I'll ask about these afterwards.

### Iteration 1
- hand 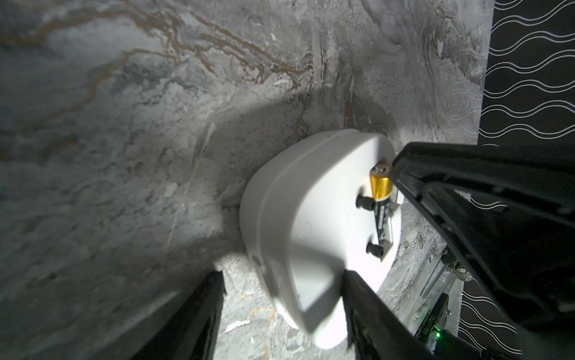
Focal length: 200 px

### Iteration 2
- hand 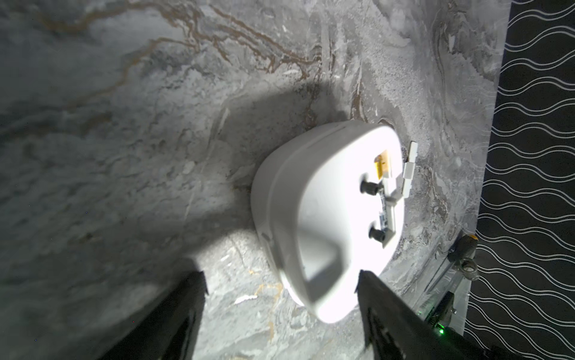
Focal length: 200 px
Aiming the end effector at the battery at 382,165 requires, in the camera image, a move up.
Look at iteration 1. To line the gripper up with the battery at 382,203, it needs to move 5 centimetres to the right.
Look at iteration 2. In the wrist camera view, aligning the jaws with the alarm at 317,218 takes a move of 1 centimetre to the right and 3 centimetres up.
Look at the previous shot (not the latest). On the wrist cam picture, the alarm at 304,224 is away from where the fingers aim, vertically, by 4 centimetres up.
